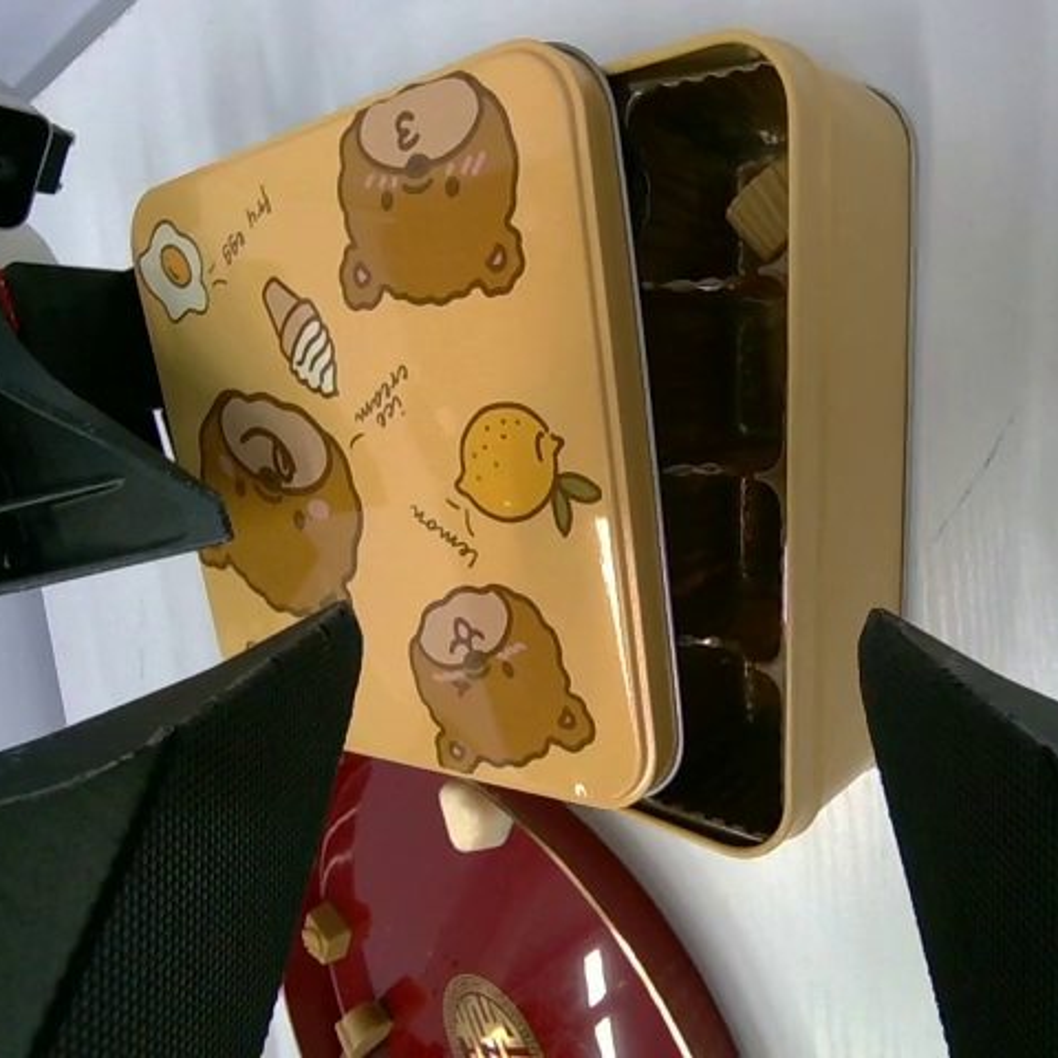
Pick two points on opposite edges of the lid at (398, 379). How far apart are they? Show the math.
Actual size ≈ 17.0 cm
Endpoints: (364, 102), (447, 767)
Size in the image = sqrt((447 - 364)^2 + (767 - 102)^2) = 670 px
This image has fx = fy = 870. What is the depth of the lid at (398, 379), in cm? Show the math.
Distance = focal length * actual size / size in the image = 870 * 17.0 / 670 = 22.1 cm
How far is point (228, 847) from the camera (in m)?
0.099
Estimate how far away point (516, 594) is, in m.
0.208
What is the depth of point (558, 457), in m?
0.191
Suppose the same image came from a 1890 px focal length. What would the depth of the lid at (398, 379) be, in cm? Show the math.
Distance = focal length * actual size / size in the image = 1890 * 17.0 / 670 = 48.0 cm
